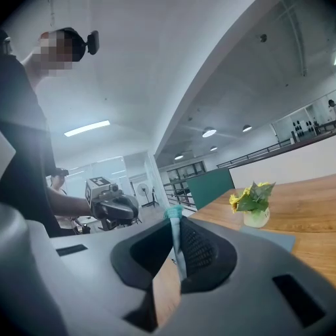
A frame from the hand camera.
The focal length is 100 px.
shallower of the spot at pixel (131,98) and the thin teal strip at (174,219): The thin teal strip at (174,219)
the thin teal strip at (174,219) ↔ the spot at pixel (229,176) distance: 0.96 meters
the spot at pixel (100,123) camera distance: 2.05 meters
